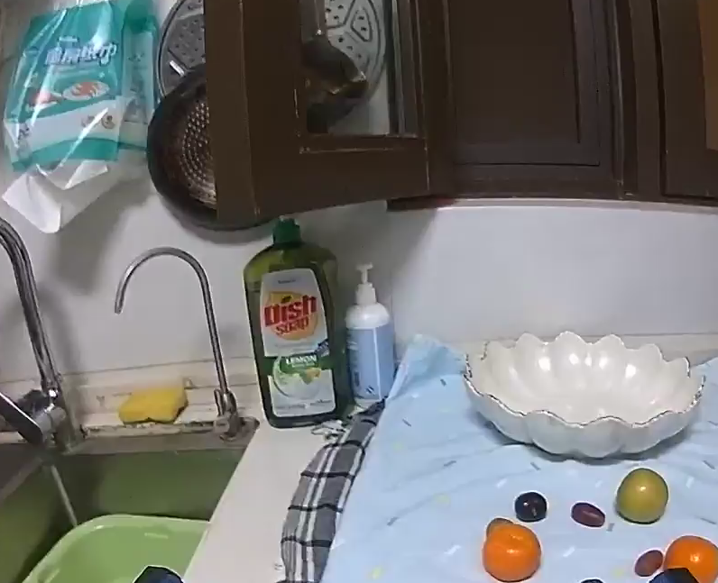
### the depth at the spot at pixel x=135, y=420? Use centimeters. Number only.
74.5

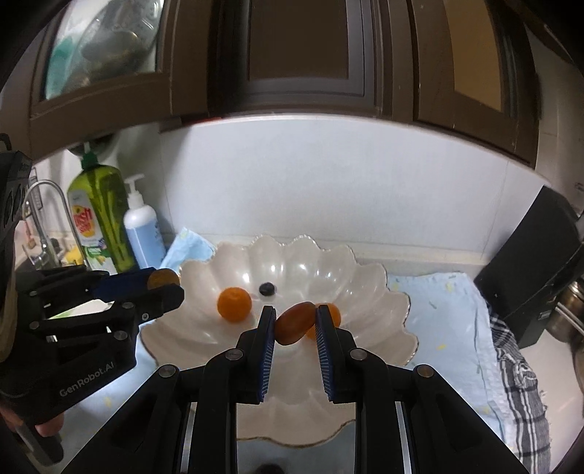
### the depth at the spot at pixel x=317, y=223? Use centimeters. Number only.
33.9

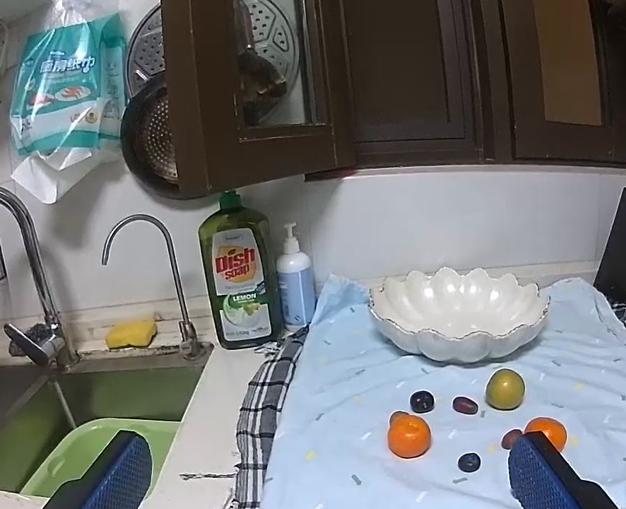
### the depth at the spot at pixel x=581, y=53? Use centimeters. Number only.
74.5

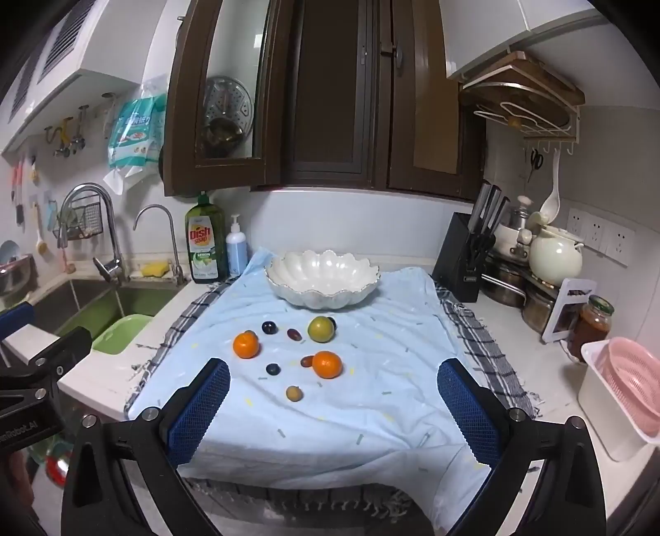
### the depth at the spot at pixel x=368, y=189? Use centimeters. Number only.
76.3

